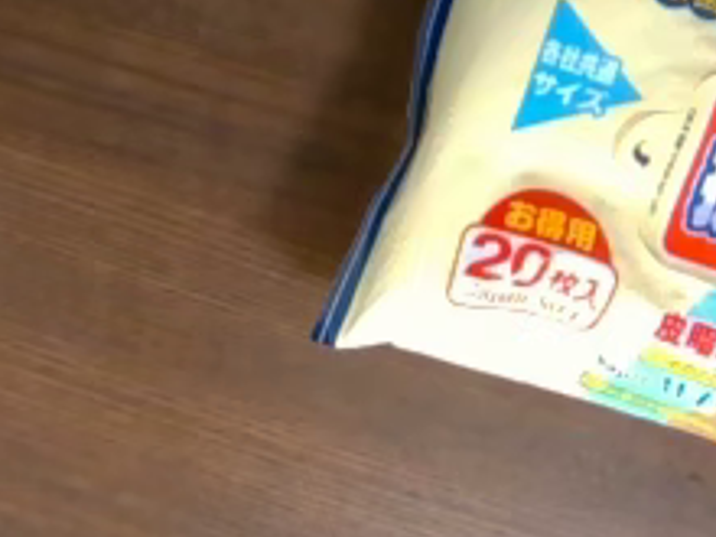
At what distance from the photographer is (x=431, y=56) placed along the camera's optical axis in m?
0.266

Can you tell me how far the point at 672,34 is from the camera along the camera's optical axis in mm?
264

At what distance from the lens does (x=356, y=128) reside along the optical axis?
28.1 cm

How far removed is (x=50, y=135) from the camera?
0.878ft

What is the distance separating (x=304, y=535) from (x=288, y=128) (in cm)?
11.2

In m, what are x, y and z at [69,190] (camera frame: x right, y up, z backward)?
(-0.076, 0.021, -0.271)

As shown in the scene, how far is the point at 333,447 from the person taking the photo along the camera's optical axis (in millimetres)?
295

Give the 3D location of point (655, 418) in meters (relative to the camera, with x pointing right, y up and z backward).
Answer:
(0.075, -0.038, -0.290)

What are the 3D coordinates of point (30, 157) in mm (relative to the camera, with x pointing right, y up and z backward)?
(-86, 29, -268)

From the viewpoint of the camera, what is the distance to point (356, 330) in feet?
0.888

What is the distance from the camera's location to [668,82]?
0.872 feet

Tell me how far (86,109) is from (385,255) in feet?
0.282

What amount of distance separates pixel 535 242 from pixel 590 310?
22 mm

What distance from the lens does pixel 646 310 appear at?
27.0cm

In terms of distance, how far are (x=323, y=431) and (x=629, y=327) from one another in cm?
8.4

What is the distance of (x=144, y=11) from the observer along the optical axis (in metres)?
0.267

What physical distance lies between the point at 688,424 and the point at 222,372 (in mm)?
121

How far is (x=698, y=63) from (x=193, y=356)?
14.6cm
